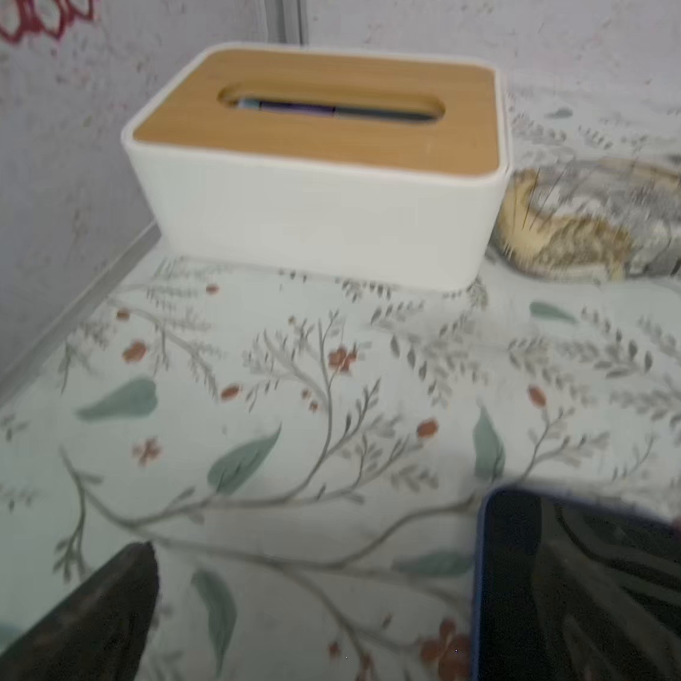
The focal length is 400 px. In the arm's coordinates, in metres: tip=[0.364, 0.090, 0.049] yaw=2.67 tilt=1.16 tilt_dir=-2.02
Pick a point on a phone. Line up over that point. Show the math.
Phone: at (602, 604)
Spot straight below the gripper: (346, 602)
Offset right in the image ≈ 0.048 m
Offset up in the image ≈ -0.010 m
Image right, in the arm's axes = (cos(yaw), sin(yaw)) = (cos(2.67), sin(2.67)) = (-0.891, 0.454)
Image up, in the arm's axes = (-sin(yaw), cos(yaw)) = (-0.454, -0.891)
Move = offset right × image right + offset up × image up = 0.048 × (-0.891, 0.454) + (-0.010) × (-0.454, -0.891) = (-0.038, 0.031) m
Target = tip + move = (0.364, 0.090) + (-0.038, 0.031) = (0.326, 0.121) m
Distance to move = √((-0.038)² + 0.031²) = 0.049 m
Lined up before the move (within 0.02 m)? 0.049 ≥ 0.02, so no
